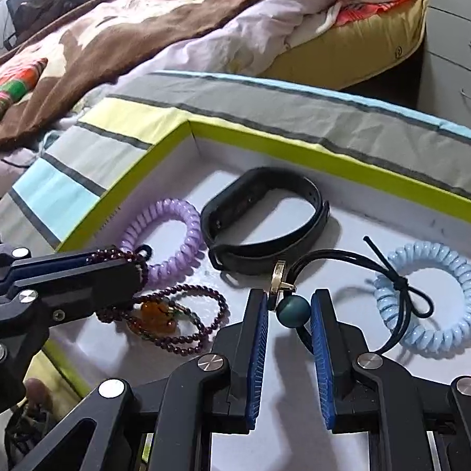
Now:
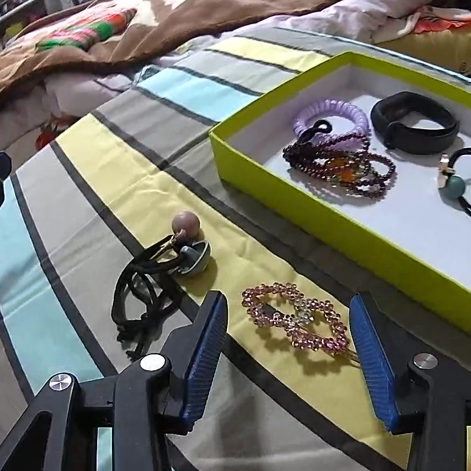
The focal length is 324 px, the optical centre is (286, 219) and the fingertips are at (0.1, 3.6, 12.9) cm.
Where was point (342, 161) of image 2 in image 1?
[157, 308]
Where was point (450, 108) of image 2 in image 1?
[318, 182]
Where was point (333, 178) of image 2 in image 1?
[146, 333]
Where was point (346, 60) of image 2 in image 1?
[186, 132]
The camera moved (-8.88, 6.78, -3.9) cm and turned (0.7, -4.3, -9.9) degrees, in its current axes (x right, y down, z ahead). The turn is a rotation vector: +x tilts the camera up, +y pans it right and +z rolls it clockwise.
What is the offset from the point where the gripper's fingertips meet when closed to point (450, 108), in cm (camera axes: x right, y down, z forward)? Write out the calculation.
Match in image 1: (318, 182)
Lens distortion: too large to triangulate
Depth ≈ 20.7 cm
Right of the camera ≈ 12.2 cm
Down from the camera ≈ -8.2 cm
From the fingertips = (right, down, depth) − fingertips = (12.2, -8.2, 20.7) − (0.1, 3.6, 12.9) = (12.1, -11.8, 7.8) cm
Is that point where the fingertips would close? no
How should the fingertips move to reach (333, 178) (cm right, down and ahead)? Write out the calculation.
Match in image 1: (146, 333)
Lens distortion: too large to triangulate
Depth ≈ 17.7 cm
Right of the camera = (x − centre x) × depth / focal length = (333 − 286) × 17.7 / 324 = 2.6 cm
Down from the camera = (y − centre y) × depth / focal length = (178 − 219) × 17.7 / 324 = -2.2 cm
From the fingertips = (right, down, depth) − fingertips = (2.6, -2.2, 17.7) − (0.1, 3.6, 12.9) = (2.5, -5.8, 4.8) cm
Is that point where the fingertips would close? no
